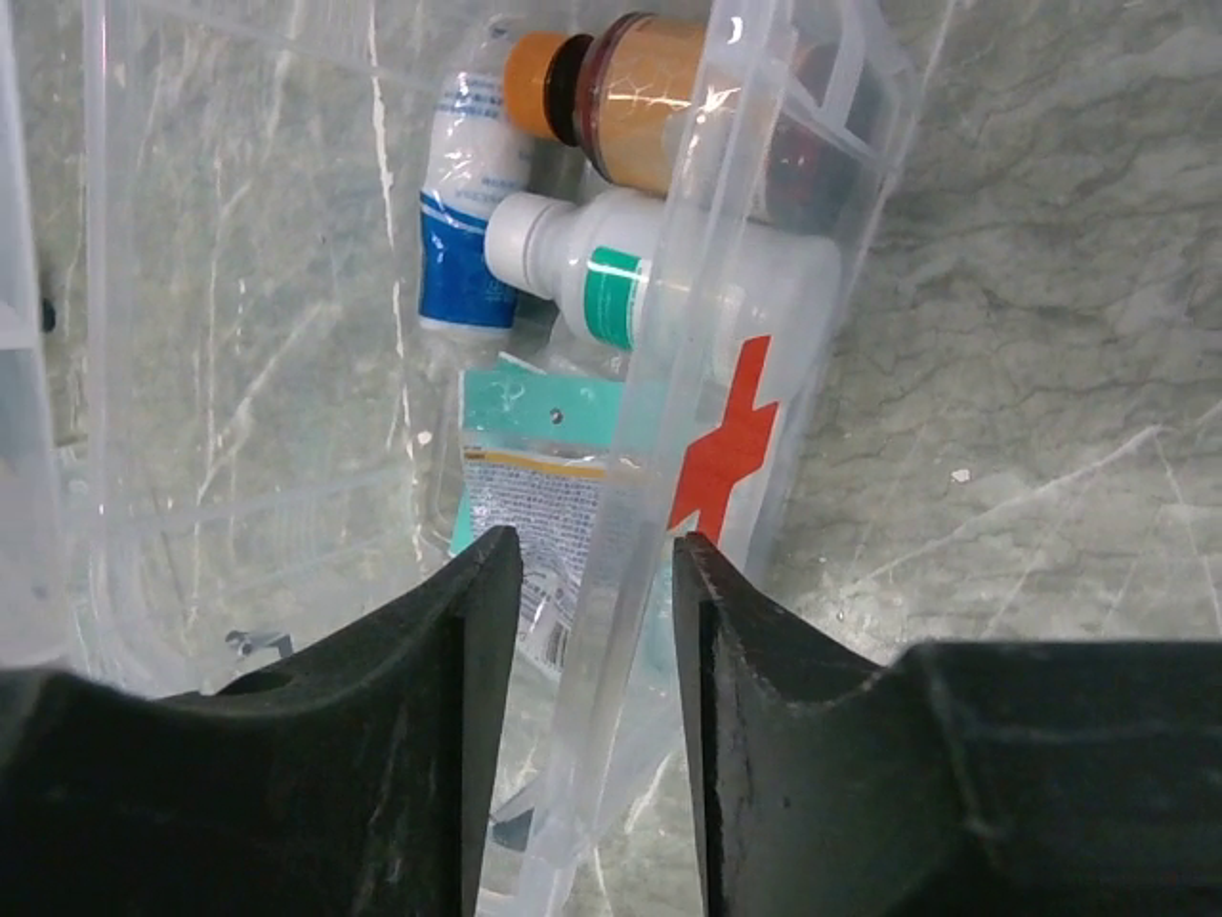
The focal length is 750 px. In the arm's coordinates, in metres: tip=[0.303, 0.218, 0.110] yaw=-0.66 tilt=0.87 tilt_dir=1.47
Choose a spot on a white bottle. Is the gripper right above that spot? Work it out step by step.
White bottle: pixel (583, 258)
Where the gripper would land: (782, 461)
Offset right in the picture ≈ -0.041 m
Offset up in the picture ≈ 0.058 m
Picture right, in the arm's axes = (cos(yaw), sin(yaw)) = (cos(-0.66), sin(-0.66)) = (0.790, -0.613)
Picture up, in the arm's axes = (-sin(yaw), cos(yaw)) = (0.613, 0.790)
Move = offset right · picture right + offset up · picture up = -0.041 · (0.790, -0.613) + 0.058 · (0.613, 0.790) = (0.003, 0.071) m
Goal = tip + move = (0.303, 0.218) + (0.003, 0.071) = (0.306, 0.289) m
Distance to move = √(0.003² + 0.071²) = 0.071 m
Lined up (within 0.02 m)? 0.071 ≥ 0.02, so no
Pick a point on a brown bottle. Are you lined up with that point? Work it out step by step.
Brown bottle: pixel (608, 94)
Where the gripper would land: (782, 461)
Offset right in the picture ≈ -0.032 m
Offset up in the picture ≈ 0.099 m
Picture right, in the arm's axes = (cos(yaw), sin(yaw)) = (cos(-0.66), sin(-0.66)) = (0.790, -0.613)
Picture up, in the arm's axes = (-sin(yaw), cos(yaw)) = (0.613, 0.790)
Move = offset right · picture right + offset up · picture up = -0.032 · (0.790, -0.613) + 0.099 · (0.613, 0.790) = (0.035, 0.098) m
Goal = tip + move = (0.303, 0.218) + (0.035, 0.098) = (0.338, 0.316) m
Distance to move = √(0.035² + 0.098²) = 0.104 m
Lined up (within 0.02 m)? 0.104 ≥ 0.02, so no
